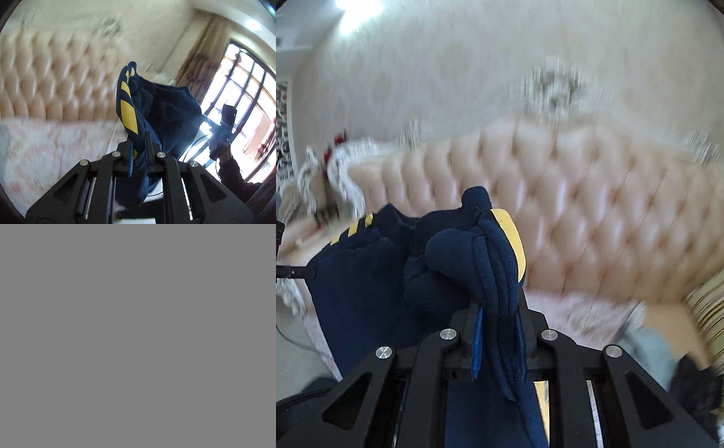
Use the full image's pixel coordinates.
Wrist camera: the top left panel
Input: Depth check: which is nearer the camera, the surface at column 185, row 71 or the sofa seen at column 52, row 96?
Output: Closer: the sofa seen at column 52, row 96
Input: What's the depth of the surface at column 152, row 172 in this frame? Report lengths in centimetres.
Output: Somewhere near 6.9 centimetres.
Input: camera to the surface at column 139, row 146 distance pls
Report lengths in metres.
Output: It's about 0.110 metres away.
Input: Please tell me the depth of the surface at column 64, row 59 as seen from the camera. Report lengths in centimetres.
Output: 46.9 centimetres, roughly.
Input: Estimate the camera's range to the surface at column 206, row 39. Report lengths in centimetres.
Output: It's about 101.7 centimetres away.
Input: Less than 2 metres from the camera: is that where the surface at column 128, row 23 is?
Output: Yes.
